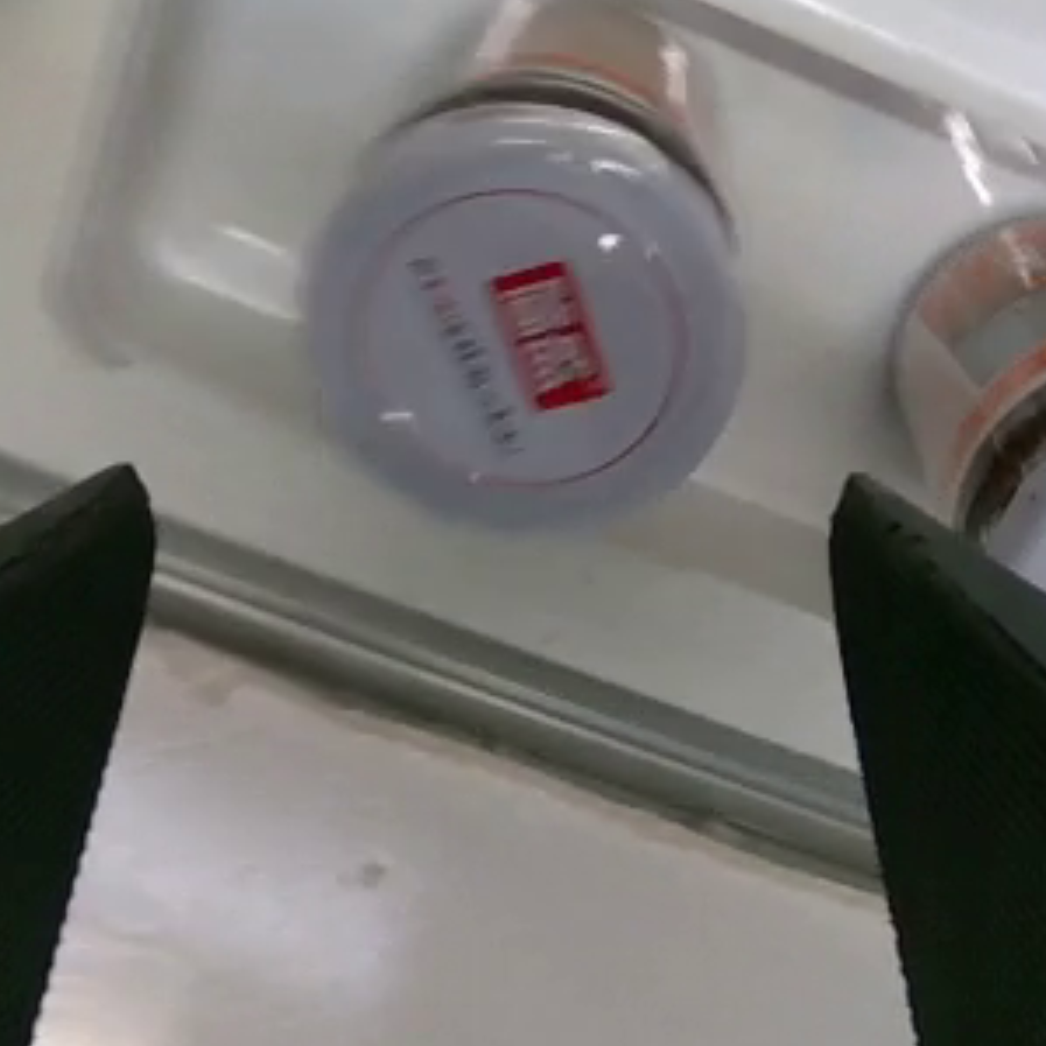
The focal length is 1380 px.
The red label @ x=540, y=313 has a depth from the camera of 18 centimeters.
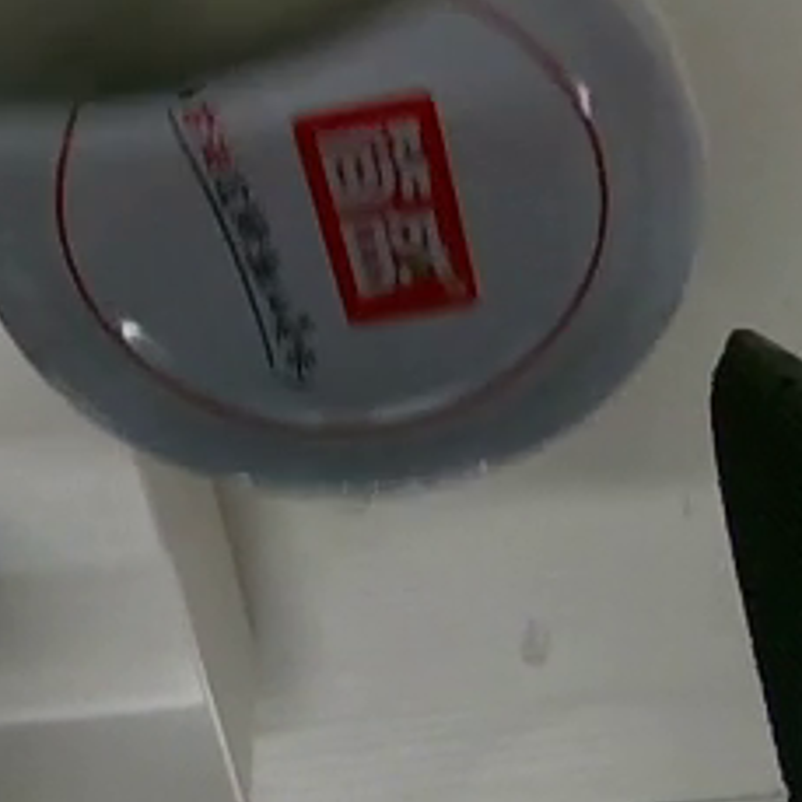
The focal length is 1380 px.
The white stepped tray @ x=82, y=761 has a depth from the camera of 28 centimeters.
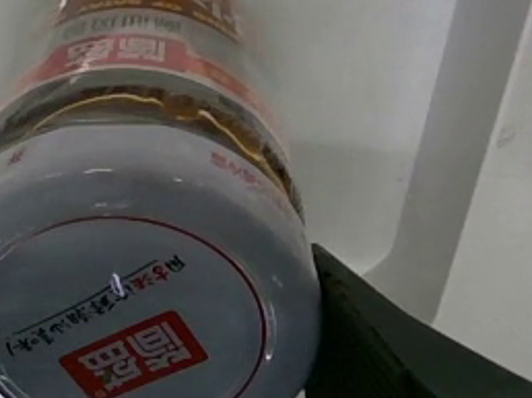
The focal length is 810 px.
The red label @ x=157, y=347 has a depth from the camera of 12 centimeters.
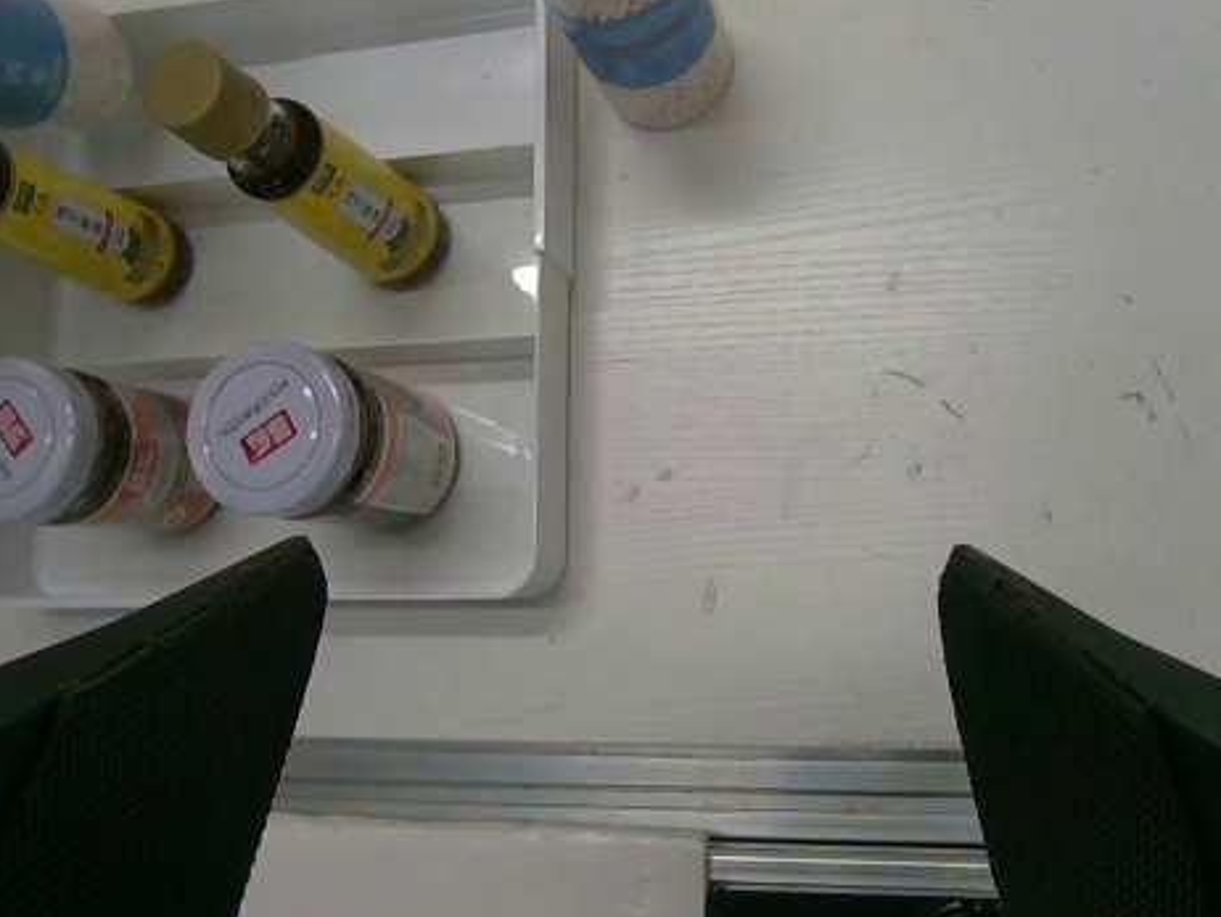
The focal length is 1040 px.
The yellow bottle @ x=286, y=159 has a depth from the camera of 35 centimeters.
